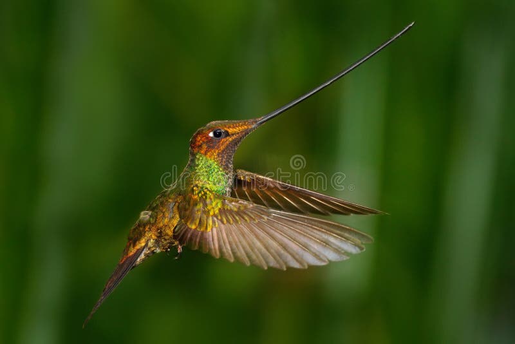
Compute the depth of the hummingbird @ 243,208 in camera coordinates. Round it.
about 35 centimetres
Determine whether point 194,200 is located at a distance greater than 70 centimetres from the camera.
no
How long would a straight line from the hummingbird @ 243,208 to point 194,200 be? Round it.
about 2 centimetres
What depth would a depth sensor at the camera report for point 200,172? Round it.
about 35 centimetres
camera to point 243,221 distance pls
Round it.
about 35 centimetres
